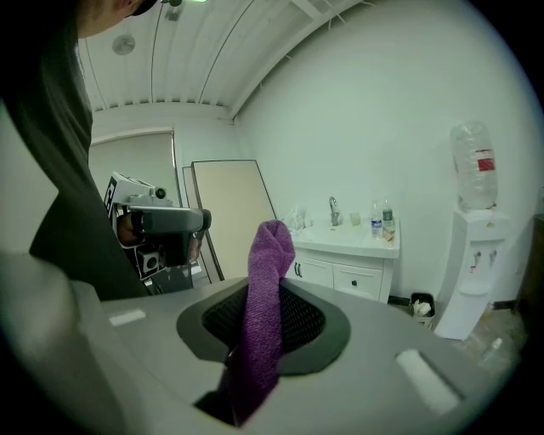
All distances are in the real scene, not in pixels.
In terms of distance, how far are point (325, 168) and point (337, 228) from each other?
21.58 inches

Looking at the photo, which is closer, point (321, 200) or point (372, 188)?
point (372, 188)

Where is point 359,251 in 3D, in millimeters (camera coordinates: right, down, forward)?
(438, 180, 558)

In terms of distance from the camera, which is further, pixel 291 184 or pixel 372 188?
pixel 291 184

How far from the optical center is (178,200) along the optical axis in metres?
1.52

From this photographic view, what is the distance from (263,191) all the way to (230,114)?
150.7cm

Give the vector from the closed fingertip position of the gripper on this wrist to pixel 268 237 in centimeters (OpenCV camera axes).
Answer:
(0.4, -3.4, 0.3)

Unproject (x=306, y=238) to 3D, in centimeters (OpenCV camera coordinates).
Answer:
(29.9, 19.2, 106.6)

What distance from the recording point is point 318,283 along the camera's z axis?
0.87 m

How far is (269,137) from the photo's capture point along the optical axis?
1490mm

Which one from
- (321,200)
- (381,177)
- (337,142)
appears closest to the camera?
(381,177)

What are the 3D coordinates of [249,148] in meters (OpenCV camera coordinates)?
(-0.342, -1.059, 1.859)

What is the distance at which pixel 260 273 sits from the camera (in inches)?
3.72

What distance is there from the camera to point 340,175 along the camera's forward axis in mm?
1001

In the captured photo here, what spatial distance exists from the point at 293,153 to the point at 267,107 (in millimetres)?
799

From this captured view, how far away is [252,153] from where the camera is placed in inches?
71.92

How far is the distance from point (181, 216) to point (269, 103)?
1908 millimetres

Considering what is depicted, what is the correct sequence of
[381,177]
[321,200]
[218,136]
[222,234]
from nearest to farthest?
1. [381,177]
2. [321,200]
3. [222,234]
4. [218,136]

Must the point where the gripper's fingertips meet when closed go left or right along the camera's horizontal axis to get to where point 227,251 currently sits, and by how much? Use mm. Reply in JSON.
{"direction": "left", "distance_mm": 469}

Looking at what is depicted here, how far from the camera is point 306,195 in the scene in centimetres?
132.0

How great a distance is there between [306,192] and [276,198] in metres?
0.47

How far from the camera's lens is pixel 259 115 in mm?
1521

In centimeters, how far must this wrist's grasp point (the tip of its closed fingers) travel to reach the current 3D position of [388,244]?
72.6

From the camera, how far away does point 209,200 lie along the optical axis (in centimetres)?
134.2

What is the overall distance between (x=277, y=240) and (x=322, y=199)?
119.7 centimetres

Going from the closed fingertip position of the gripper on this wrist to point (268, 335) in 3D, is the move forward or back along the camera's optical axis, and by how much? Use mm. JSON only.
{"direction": "back", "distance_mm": 38}
